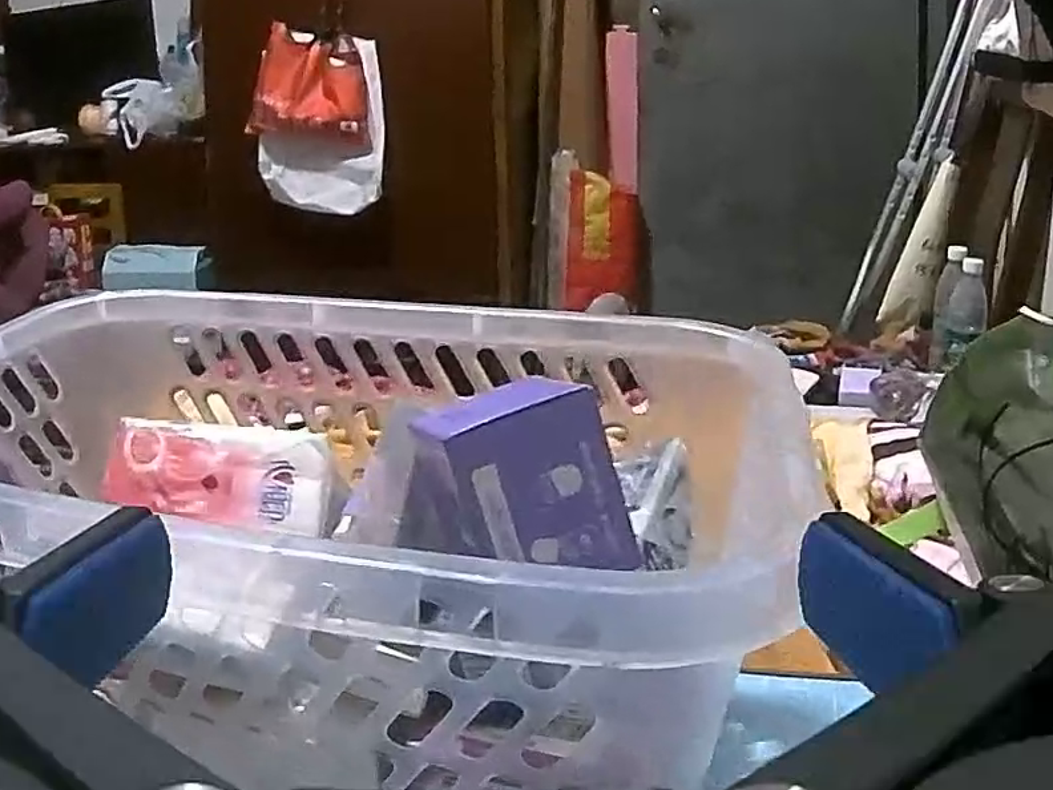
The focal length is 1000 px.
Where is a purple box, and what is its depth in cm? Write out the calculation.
Pixel: (511, 472)
Endpoints: (414, 459), (616, 478)
Span in pixels = sqrt((616 - 414)^2 + (478 - 459)^2) = 203 px
Real span: about 4.8 cm
Distance = focal length * real span / span in pixels = 1000 * 4.8 / 203 = 23.6 cm
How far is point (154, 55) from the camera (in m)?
2.826
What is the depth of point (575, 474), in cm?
23.0
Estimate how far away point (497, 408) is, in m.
0.233
